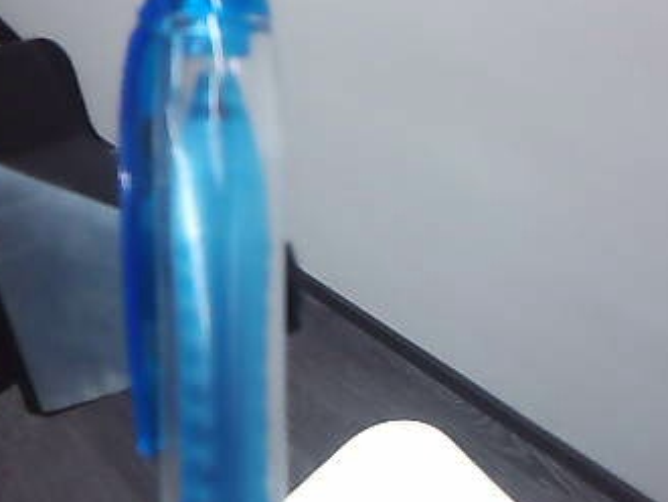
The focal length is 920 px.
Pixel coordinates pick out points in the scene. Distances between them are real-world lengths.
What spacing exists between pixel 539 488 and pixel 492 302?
318 millimetres

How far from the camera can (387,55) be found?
1.105 m

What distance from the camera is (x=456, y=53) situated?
99.3cm

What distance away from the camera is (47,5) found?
2.130 m

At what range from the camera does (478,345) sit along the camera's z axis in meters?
1.387

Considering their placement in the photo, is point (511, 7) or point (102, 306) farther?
point (511, 7)

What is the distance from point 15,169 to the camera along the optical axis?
0.436 ft

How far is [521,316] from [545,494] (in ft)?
1.026

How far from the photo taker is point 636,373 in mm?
1071

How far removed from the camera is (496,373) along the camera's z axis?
4.597ft

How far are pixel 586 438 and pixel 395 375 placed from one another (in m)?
0.440

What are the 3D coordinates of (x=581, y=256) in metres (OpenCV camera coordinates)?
(0.272, 0.006, 1.024)

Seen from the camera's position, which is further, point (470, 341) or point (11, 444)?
point (11, 444)

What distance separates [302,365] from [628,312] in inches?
33.05

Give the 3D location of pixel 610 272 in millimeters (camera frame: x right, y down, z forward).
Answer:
(295, 24, 998)

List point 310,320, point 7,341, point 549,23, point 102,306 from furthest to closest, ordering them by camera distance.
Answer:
point 310,320
point 549,23
point 7,341
point 102,306

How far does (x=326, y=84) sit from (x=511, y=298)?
38.2 centimetres

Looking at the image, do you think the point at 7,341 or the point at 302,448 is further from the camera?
the point at 302,448

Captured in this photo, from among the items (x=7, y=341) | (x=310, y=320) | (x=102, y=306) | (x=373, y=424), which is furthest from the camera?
(x=310, y=320)

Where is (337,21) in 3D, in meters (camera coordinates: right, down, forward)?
(0.003, -0.279, 1.158)

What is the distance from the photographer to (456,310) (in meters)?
1.379

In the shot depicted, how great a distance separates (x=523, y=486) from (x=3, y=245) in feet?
4.363

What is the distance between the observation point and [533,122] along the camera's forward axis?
95.2 centimetres
